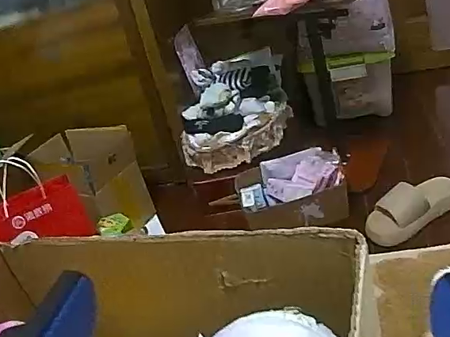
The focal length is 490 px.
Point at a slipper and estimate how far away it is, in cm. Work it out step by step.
Position in the image: (408, 208)
Opposite edges: (395, 185), (423, 226)
Apparent size = √((423 - 395)² + (226 - 185)²) = 50 px
Actual size ≈ 10.8 cm
Depth = focal length × actual size / apparent size = 490 × 10.8 / 50 = 105.8 cm
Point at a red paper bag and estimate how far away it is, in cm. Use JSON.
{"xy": [47, 212], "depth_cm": 95.1}
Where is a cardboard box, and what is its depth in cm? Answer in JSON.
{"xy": [166, 290], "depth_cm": 27.0}
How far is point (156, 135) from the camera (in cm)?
143.1
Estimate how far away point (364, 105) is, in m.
1.516
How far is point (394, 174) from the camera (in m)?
1.288
